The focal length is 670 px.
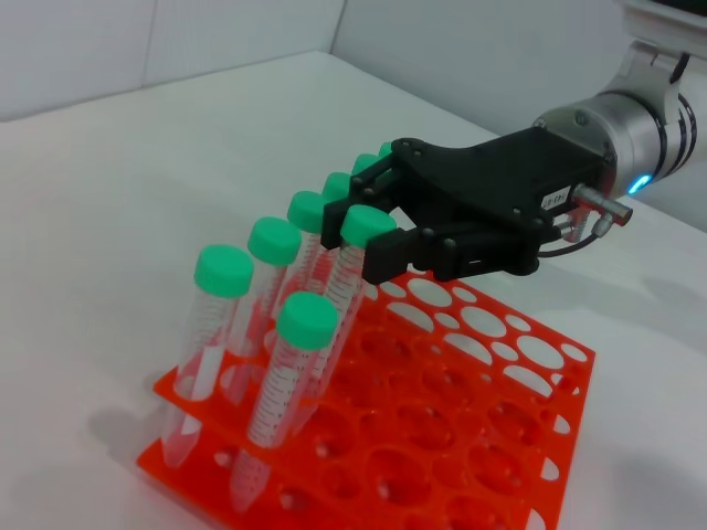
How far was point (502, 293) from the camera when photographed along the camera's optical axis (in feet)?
1.788

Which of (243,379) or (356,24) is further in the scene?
(356,24)

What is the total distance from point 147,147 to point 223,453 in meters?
0.313

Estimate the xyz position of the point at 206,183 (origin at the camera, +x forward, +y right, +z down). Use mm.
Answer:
(531, -110, -67)

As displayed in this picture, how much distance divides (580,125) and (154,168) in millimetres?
320

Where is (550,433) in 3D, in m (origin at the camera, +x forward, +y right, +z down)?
(0.341, 0.103, 0.083)

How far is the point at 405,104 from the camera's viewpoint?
0.869m

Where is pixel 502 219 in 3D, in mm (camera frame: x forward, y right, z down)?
(282, 65, -21)

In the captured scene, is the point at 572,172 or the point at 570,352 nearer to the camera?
the point at 572,172

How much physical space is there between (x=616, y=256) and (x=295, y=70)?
43.4 cm

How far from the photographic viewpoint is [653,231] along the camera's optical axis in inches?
30.74

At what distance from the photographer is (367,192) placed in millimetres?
304

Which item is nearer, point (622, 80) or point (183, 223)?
point (622, 80)

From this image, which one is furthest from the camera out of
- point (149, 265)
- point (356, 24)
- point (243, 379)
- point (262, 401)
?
point (356, 24)

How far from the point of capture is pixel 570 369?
40.2cm

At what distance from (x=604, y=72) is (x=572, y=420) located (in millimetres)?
605

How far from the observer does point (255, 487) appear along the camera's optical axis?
0.277m

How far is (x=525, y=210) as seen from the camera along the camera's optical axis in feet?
0.947

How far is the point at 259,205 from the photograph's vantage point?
0.530m

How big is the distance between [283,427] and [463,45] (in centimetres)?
73.3

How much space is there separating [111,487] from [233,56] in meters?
0.556

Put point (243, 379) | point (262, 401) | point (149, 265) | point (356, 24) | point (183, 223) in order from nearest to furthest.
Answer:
point (262, 401)
point (243, 379)
point (149, 265)
point (183, 223)
point (356, 24)

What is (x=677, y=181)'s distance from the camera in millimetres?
845
